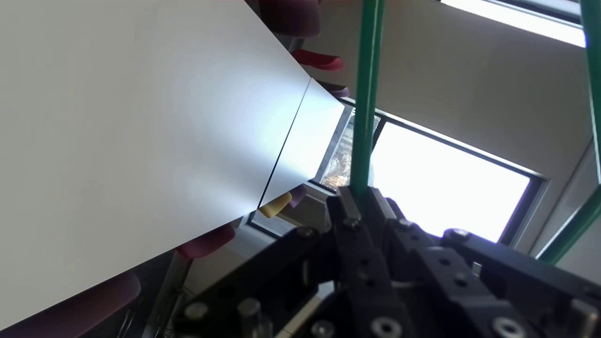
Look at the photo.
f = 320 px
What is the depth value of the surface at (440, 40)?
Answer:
roughly 3.30 m
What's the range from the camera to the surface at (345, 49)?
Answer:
roughly 3.57 m
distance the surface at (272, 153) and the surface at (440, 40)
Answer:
roughly 2.65 m
